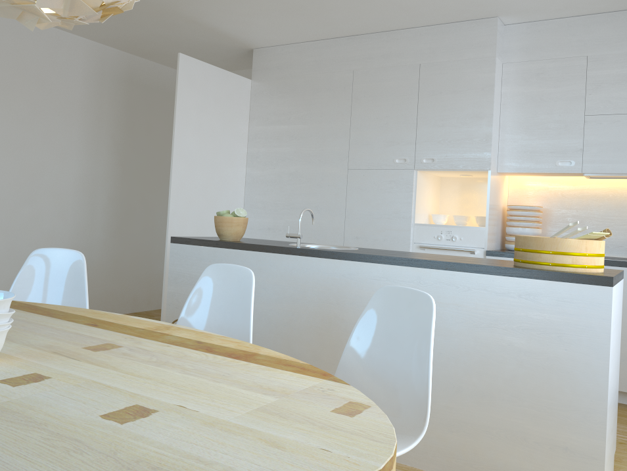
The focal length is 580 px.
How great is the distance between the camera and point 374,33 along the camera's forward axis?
4819 millimetres

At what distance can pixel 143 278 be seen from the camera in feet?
20.7

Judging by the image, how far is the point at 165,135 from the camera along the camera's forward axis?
21.1ft

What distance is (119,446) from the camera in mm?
947

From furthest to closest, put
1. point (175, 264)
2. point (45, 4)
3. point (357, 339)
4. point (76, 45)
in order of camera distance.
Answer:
point (76, 45) > point (175, 264) > point (357, 339) > point (45, 4)

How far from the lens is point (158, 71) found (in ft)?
20.5

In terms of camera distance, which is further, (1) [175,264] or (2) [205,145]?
(2) [205,145]

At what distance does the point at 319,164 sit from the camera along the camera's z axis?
5094 mm

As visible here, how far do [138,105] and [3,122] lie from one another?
1492 millimetres

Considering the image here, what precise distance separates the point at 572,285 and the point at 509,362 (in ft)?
1.37

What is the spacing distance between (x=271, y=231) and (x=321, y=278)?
2418mm

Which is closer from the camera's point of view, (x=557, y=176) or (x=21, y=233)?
(x=557, y=176)

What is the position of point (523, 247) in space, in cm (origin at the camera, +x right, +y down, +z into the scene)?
(93, 5, 260)

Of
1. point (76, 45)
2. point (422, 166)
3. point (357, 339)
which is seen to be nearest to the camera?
point (357, 339)

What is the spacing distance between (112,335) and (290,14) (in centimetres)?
344

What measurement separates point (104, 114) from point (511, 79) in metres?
3.82

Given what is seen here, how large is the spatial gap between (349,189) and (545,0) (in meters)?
2.05

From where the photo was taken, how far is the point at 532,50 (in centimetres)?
435

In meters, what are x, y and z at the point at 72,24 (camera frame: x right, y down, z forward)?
(-0.68, -0.60, 1.61)

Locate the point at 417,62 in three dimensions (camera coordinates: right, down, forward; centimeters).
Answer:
(83, -139, 462)

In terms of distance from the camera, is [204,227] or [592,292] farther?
[204,227]

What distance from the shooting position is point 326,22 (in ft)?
15.2

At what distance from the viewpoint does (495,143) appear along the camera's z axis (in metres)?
4.42
